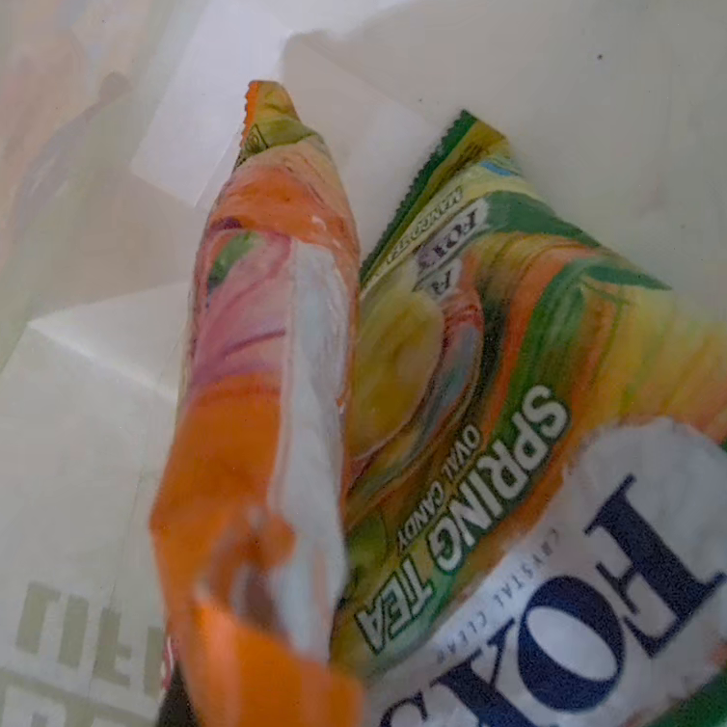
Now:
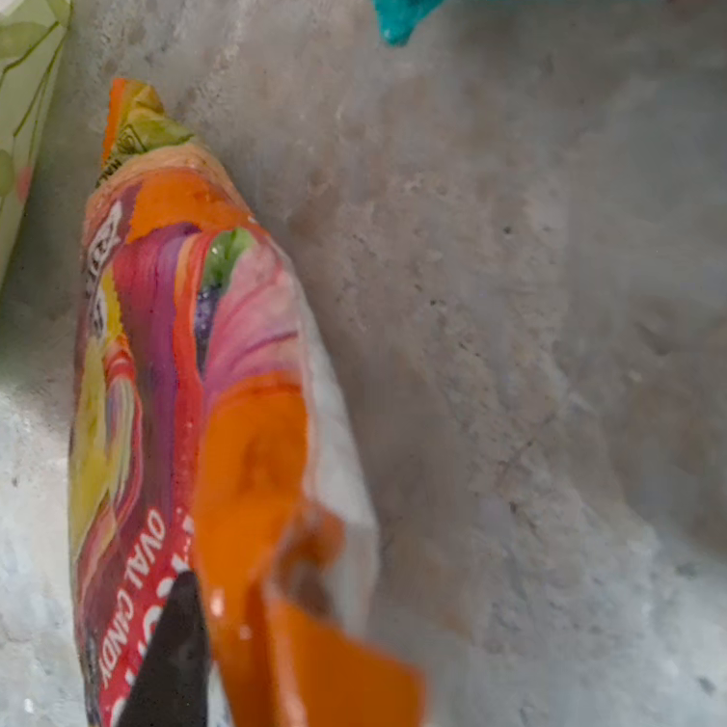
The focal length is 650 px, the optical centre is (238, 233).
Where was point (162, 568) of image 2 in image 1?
moved
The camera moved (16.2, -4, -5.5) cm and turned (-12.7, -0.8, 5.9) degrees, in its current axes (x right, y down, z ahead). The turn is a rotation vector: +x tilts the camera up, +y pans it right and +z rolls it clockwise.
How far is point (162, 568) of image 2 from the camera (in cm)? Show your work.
Same point in image 1: it moved, so can't triangulate
Depth by eye ~ 10.2 cm
